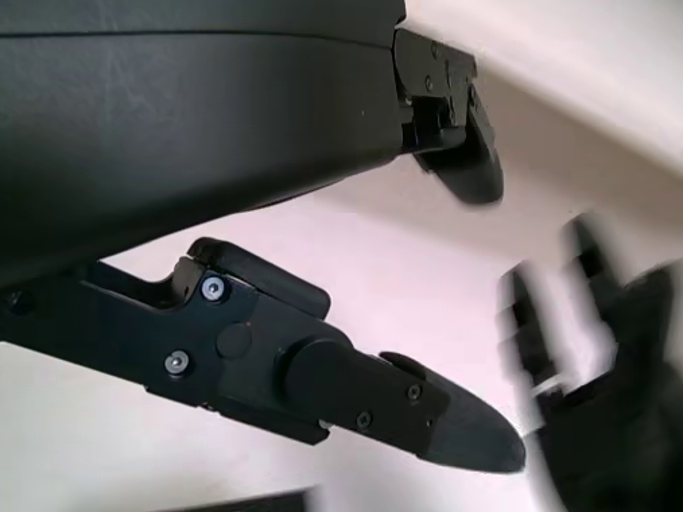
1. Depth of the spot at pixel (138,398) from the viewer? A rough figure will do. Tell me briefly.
31 centimeters from the camera.
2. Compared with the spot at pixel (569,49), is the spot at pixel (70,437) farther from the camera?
No
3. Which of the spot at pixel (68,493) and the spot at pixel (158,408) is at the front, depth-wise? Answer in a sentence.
The spot at pixel (68,493) is closest.
